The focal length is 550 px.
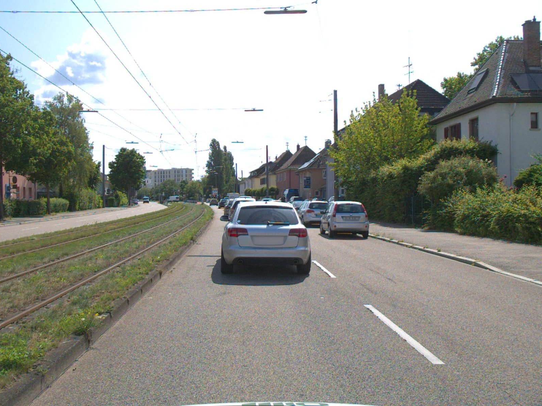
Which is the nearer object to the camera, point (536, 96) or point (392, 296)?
point (392, 296)

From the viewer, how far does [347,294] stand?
8.96 m

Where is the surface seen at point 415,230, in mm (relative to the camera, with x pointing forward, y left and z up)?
(25633, -6705, -1243)

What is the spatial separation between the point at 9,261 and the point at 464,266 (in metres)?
10.3

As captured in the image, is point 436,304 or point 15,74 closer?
point 436,304

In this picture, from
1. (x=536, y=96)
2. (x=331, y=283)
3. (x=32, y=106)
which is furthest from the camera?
(x=32, y=106)

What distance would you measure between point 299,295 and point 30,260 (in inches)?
268

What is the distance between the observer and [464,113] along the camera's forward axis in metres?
36.3

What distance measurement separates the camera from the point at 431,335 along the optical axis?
6.38 metres

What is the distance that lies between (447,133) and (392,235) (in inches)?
731

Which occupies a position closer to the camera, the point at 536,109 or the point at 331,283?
the point at 331,283

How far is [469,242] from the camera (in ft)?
62.3

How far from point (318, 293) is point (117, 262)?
514 centimetres

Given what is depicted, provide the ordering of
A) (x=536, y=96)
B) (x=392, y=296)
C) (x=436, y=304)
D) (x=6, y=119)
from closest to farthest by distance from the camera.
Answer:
(x=436, y=304)
(x=392, y=296)
(x=536, y=96)
(x=6, y=119)

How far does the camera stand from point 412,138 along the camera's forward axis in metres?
42.1

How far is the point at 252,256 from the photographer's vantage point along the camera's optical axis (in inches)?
397

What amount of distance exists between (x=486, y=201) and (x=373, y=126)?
23657 mm

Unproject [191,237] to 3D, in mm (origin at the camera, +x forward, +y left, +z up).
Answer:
(19005, 2763, -1147)

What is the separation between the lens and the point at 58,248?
15.0 meters

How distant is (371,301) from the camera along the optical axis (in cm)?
851

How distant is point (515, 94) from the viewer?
32.1m

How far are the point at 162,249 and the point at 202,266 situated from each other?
2.54 metres

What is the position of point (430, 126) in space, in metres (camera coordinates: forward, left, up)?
(43.99, -12.70, 5.80)
